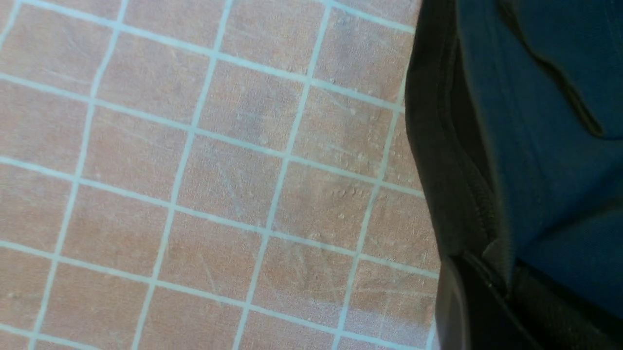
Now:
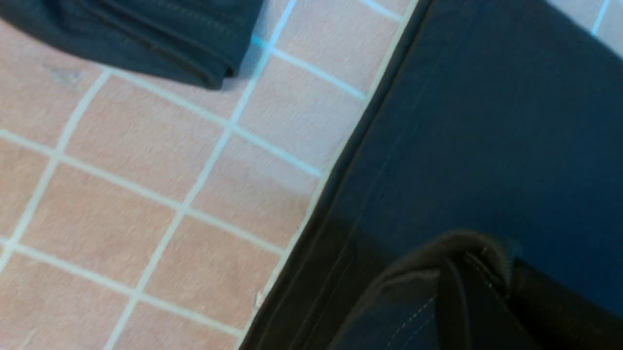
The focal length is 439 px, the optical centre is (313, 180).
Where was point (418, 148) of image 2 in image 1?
out of view
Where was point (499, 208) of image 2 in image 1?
out of view
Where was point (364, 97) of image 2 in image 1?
out of view
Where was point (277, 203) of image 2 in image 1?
out of view
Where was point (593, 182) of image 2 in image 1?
out of view
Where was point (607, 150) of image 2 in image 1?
out of view
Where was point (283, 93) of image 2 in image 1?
out of view
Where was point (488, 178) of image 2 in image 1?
out of view
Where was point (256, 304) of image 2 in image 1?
out of view
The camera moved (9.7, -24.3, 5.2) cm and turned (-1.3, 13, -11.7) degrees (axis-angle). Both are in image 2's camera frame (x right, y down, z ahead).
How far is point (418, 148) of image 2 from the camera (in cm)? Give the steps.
Same point in image 1: out of view, so can't triangulate
Depth ≈ 19.9 cm
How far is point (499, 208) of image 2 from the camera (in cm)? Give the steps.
Same point in image 1: out of view, so can't triangulate
Depth ≈ 21.4 cm
